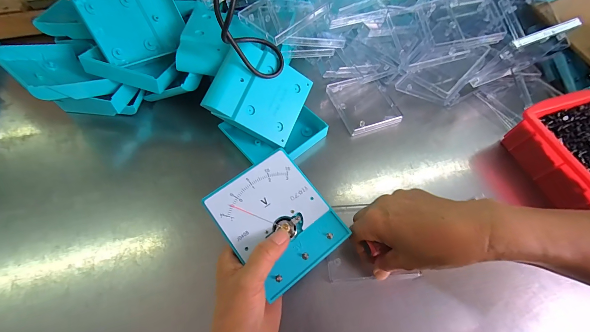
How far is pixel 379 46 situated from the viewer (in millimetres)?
418

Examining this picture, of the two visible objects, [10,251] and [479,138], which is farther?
[479,138]

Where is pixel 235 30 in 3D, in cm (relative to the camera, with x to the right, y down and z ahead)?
(-8.6, -19.5, 37.6)

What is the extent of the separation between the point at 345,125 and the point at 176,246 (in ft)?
0.903

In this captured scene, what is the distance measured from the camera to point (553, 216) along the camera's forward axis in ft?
0.605

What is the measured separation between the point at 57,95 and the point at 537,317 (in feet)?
1.913

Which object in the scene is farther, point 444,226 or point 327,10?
point 327,10

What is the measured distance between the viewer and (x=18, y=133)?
363 millimetres

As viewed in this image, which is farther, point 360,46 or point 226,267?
point 360,46

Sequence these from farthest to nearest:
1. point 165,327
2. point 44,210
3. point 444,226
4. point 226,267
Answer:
point 44,210 > point 165,327 > point 226,267 > point 444,226

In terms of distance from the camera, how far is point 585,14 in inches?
18.74

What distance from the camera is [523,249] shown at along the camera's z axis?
0.593 ft

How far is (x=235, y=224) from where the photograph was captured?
0.799 ft

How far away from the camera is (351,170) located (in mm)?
358

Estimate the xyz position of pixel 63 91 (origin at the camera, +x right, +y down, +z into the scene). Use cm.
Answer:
(-27.7, -9.0, 31.3)

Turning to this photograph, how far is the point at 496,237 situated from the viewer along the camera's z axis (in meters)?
0.186

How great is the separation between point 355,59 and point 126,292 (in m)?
0.447

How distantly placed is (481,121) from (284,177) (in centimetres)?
33.5

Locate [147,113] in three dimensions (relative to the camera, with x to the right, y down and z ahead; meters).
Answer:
(-0.227, -0.081, 0.402)

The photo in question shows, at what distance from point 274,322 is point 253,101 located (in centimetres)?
24.2

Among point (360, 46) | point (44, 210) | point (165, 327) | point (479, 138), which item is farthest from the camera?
point (360, 46)

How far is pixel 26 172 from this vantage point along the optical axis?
33.9cm

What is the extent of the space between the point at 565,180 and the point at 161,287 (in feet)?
1.564
